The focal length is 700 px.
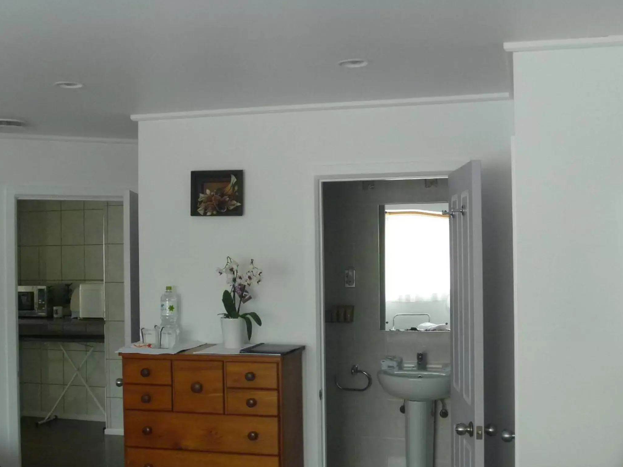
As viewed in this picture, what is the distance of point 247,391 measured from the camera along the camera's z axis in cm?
322

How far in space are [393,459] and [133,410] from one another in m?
1.95

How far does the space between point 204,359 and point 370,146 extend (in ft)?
4.36

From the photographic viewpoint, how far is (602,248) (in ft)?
8.33

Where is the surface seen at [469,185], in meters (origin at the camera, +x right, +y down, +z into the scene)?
(0.65, -0.20, 2.90)

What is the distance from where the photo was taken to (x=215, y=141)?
3.71 metres

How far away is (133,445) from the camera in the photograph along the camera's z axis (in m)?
3.33

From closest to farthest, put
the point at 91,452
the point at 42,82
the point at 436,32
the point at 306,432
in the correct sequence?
1. the point at 436,32
2. the point at 42,82
3. the point at 306,432
4. the point at 91,452

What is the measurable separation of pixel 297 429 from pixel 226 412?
16.9 inches

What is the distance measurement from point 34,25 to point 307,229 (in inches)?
67.9

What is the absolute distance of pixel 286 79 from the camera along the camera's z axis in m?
3.04

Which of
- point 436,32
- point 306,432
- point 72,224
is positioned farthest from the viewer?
point 72,224

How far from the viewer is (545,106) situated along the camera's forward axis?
261 centimetres

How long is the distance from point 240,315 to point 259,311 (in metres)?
0.13

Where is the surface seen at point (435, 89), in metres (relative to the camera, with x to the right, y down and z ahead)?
(0.57, -0.66, 3.26)

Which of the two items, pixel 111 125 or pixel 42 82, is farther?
pixel 111 125

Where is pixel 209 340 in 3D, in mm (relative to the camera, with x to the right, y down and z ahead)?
(-539, 570, 3694)

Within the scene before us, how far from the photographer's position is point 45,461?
524 centimetres

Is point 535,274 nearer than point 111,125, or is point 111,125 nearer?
point 535,274

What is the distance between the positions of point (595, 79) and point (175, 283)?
2.25 metres

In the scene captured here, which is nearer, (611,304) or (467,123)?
(611,304)

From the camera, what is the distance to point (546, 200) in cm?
258

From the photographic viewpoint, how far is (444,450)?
176 inches
